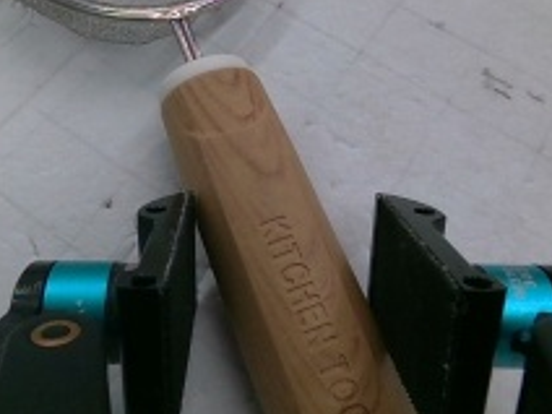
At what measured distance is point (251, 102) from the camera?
0.349 ft

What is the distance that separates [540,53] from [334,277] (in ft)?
0.30

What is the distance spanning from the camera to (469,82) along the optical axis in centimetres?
14.0

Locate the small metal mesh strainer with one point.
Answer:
(305,331)

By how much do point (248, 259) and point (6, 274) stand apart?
49mm

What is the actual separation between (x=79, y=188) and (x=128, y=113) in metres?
0.02

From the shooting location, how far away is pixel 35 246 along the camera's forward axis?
0.11m

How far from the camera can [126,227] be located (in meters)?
0.11

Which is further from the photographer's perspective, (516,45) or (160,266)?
(516,45)

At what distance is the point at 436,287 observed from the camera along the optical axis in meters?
0.07

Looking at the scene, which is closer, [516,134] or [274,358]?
[274,358]

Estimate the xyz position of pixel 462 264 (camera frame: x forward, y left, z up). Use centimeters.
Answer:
(7.6, -2.4, -0.8)

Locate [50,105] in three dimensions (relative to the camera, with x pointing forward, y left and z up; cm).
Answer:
(12.4, 5.1, 2.3)

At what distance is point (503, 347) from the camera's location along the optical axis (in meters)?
0.08

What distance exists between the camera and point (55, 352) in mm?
61

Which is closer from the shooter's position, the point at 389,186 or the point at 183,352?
the point at 183,352

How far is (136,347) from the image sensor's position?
6.9 centimetres
